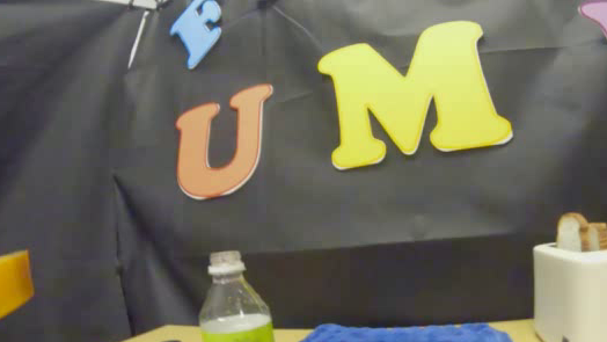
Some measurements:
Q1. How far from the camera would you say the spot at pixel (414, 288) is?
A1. About 62.8 centimetres.

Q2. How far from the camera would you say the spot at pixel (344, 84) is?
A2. About 78.9 centimetres.

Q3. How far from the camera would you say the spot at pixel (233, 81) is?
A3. About 98.2 centimetres.

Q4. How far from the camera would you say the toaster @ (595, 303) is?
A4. About 29.5 centimetres.

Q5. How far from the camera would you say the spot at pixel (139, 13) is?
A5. About 131.4 centimetres.

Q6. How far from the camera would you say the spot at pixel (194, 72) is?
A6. About 108.6 centimetres.

